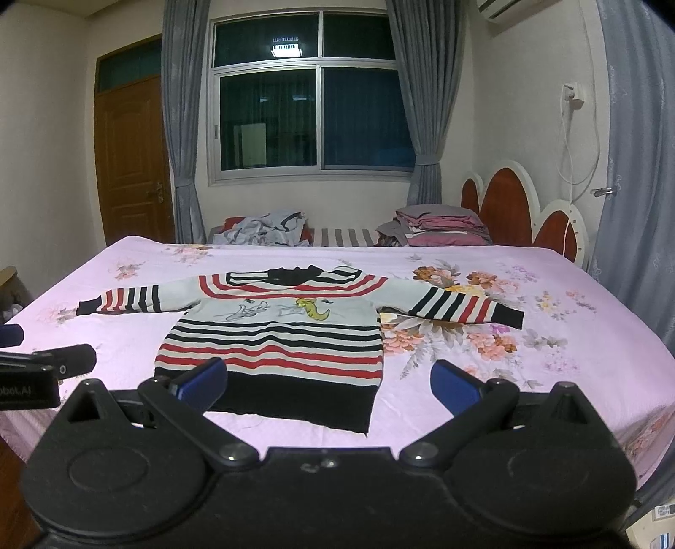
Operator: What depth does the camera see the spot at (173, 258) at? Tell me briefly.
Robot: Somewhere near 0.99 metres.
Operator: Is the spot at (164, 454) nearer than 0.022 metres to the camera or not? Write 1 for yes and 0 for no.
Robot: 0
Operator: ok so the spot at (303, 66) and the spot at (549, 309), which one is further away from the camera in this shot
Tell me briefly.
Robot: It's the spot at (303, 66).
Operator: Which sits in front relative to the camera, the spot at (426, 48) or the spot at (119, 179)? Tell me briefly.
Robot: It's the spot at (426, 48).
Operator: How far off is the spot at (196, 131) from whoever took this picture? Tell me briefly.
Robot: Looks like 2.10 metres.
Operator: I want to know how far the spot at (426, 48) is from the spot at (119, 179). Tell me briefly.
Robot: It comes to 2.79 metres.
